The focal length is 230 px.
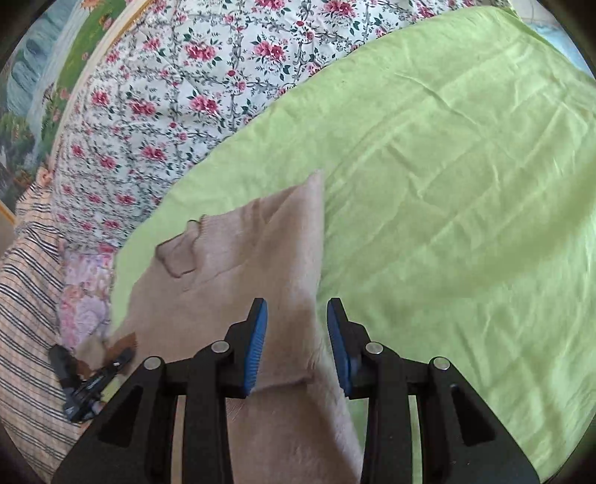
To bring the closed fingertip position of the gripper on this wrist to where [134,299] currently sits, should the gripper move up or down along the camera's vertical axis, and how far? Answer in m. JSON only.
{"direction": "down", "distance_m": 0.072}

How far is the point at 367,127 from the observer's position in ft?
0.704

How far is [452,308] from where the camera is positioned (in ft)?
0.344

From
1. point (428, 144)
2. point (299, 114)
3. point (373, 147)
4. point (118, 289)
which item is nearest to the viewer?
point (428, 144)

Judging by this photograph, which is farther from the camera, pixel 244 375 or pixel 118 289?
pixel 118 289

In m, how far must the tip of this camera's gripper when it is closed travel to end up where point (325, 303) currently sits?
0.044

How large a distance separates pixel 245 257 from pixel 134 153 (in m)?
0.354

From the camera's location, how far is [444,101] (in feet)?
0.544

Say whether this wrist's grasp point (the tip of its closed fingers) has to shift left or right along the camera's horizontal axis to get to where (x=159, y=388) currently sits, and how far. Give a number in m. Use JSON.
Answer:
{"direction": "left", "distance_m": 0.046}

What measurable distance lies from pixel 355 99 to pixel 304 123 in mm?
77

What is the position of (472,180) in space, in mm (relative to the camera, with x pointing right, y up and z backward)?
(131, 49, -128)

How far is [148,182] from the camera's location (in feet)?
1.369

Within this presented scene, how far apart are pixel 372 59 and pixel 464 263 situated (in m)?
0.310

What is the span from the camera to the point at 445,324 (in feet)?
0.339

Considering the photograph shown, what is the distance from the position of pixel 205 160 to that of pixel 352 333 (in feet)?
1.279

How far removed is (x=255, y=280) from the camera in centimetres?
21.1

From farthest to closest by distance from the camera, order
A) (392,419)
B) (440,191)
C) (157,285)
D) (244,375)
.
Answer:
(157,285), (440,191), (244,375), (392,419)

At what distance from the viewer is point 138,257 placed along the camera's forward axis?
448 mm

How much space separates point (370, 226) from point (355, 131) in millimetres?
122

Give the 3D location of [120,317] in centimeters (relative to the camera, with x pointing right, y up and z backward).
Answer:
(-44.0, -17.7, -43.2)

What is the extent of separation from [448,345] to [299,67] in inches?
15.93

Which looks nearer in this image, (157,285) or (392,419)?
(392,419)

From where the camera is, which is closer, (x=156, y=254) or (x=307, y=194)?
(x=307, y=194)

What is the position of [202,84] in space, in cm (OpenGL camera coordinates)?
(-15.9, 27.6, -29.6)

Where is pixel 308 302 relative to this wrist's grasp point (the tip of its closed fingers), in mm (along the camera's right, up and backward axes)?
(8, -4, -31)

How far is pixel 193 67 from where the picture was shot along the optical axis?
0.269 m

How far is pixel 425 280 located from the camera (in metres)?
0.125
